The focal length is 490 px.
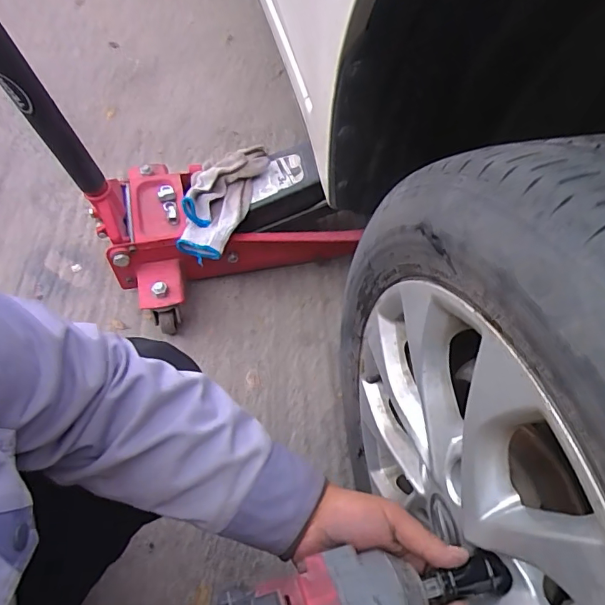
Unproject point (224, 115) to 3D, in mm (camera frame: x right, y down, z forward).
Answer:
(-198, -475, 1239)

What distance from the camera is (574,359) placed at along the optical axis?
0.752ft

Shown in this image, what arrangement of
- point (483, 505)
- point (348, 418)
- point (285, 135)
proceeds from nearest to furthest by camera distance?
point (483, 505)
point (348, 418)
point (285, 135)

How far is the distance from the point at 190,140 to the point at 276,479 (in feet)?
3.050

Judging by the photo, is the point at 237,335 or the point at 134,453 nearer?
the point at 134,453

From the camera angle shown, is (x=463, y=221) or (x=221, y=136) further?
(x=221, y=136)

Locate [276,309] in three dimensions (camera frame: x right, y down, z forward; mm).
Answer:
(-50, 13, 933)

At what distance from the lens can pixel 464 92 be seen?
0.494 metres

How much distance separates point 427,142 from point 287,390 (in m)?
0.472

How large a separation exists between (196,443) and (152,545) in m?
0.426

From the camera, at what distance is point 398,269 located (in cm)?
43.9

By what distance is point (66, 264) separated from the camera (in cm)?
93.4

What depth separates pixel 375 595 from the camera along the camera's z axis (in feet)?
1.079

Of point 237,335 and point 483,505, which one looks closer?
point 483,505

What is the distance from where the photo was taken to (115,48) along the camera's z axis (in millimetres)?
1267

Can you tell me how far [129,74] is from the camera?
122.6 centimetres

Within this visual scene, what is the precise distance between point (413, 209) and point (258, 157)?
1.715 feet

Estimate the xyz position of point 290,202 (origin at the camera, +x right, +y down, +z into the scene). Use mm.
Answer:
(-20, -173, 839)

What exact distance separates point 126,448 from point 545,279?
0.313m

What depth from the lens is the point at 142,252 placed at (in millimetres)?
812

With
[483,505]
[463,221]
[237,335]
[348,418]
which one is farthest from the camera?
[237,335]

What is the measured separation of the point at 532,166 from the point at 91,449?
0.371 m

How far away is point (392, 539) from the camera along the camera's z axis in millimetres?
377
